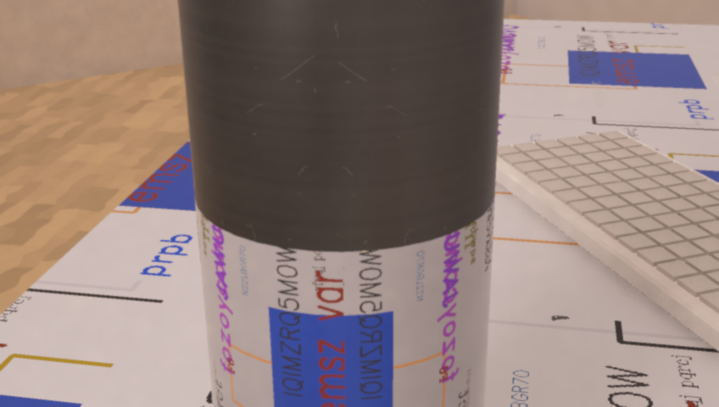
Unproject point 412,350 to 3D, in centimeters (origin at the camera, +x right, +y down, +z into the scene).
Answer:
(1.4, 4.0, 25.2)

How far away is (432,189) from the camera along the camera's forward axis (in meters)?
0.237

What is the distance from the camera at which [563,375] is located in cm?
45.9

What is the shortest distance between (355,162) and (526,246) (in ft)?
1.253

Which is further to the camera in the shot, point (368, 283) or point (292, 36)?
point (368, 283)

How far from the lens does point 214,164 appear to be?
24.3 cm

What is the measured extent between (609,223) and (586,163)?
104mm

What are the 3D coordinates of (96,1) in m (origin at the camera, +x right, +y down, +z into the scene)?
(-0.932, -0.716, 3.307)

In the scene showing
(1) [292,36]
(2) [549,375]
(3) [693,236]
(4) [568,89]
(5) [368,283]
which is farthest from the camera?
(4) [568,89]

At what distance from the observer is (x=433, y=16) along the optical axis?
8.61 inches

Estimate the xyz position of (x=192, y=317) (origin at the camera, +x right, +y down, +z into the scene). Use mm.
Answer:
(-92, 63, 514)

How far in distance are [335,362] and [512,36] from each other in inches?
36.22

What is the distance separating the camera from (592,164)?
0.675 m

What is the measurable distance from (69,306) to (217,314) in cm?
29.0

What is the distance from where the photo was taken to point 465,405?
0.904 feet

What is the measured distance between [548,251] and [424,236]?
35.9 cm

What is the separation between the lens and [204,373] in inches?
18.25

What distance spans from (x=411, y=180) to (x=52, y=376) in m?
0.298

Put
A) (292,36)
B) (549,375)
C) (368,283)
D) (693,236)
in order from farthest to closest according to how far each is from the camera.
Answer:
1. (693,236)
2. (549,375)
3. (368,283)
4. (292,36)

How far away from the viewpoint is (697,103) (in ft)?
2.841

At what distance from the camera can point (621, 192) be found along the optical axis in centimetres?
62.8

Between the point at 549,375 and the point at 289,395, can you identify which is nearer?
the point at 289,395

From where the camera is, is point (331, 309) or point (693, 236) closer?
point (331, 309)
